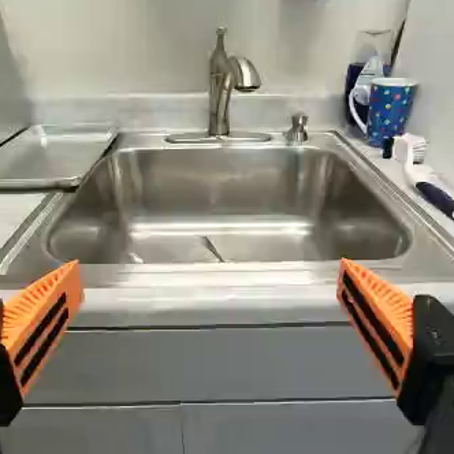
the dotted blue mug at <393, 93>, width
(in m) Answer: I'd put it at 0.077 m.
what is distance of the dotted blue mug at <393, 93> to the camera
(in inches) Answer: Close to 26.3 in.
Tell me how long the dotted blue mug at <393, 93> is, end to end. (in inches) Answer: Probably 5.8 in.
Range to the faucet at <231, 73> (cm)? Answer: It's about 58.9 cm away.
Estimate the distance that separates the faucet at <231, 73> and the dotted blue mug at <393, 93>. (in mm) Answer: About 348 mm apart.
